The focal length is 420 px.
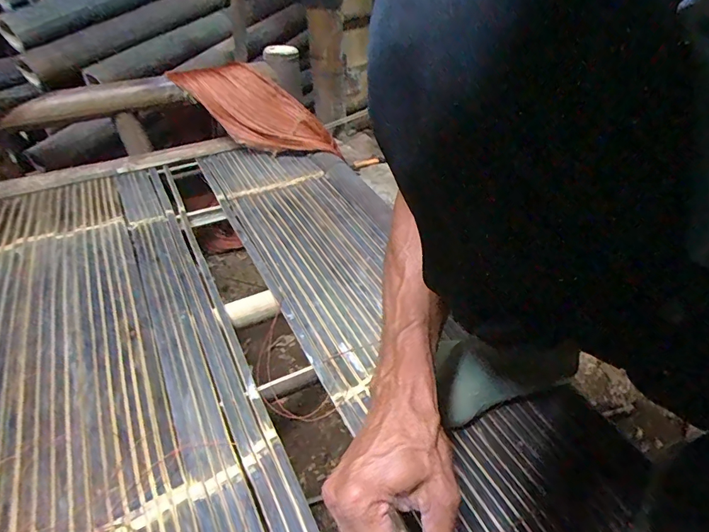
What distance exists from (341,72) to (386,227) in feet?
3.913

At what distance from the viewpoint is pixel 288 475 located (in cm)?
41.0

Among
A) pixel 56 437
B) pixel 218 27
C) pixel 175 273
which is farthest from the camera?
pixel 218 27

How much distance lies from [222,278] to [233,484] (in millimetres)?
788

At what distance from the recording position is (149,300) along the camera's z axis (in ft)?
1.888

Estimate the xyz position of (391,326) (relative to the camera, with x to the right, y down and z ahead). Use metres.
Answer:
(0.032, 0.052, 0.356)

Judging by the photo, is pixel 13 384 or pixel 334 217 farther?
pixel 334 217

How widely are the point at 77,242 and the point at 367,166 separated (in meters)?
0.932

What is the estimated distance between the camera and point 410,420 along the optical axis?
29.6 cm

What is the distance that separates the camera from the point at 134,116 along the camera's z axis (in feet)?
3.035

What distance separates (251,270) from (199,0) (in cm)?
74.4

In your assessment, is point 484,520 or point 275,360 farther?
point 275,360

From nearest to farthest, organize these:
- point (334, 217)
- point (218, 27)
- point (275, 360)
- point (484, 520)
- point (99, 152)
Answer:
point (484, 520) → point (334, 217) → point (275, 360) → point (99, 152) → point (218, 27)

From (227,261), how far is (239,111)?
1.376 feet

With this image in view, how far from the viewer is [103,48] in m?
1.102

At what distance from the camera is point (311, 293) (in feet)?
1.949

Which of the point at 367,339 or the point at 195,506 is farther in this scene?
the point at 367,339

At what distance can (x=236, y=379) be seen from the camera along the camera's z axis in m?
0.491

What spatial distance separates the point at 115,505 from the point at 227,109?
29.62 inches

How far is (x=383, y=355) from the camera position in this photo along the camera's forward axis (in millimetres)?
344

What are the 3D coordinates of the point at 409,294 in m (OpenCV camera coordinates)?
(0.048, 0.025, 0.357)

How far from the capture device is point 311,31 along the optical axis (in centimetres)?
161.3

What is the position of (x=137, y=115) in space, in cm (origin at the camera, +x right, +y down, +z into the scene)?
(-45.4, -31.8, 92.7)
